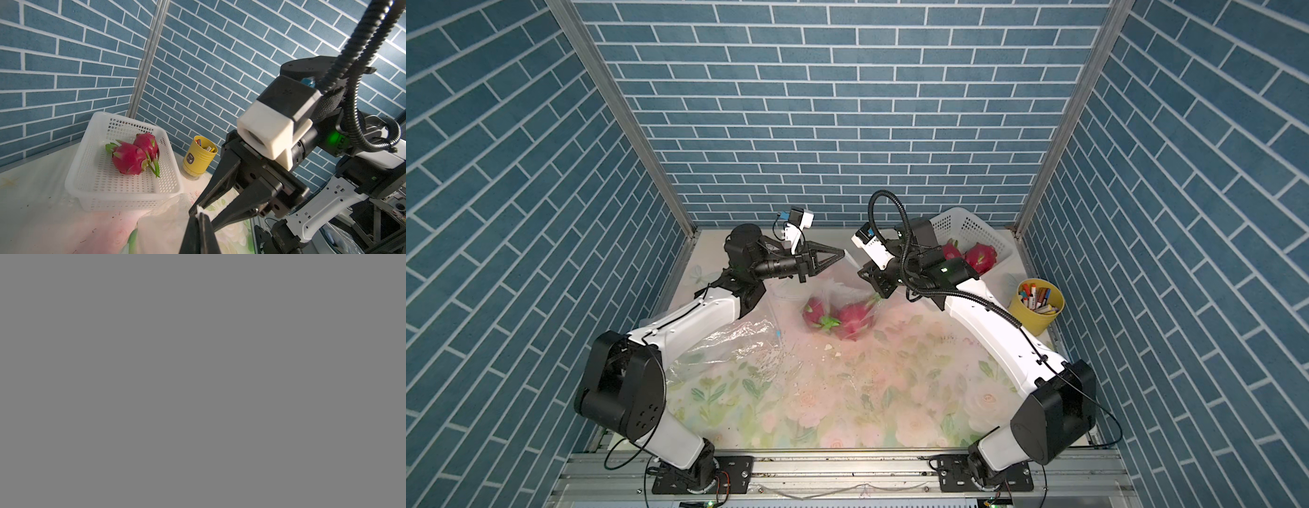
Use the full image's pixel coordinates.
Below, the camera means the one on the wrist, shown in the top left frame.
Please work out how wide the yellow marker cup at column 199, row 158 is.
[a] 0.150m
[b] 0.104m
b
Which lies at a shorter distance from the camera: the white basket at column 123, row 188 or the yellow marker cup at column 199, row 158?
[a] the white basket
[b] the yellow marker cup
a
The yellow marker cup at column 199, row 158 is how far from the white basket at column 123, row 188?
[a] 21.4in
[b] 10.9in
b
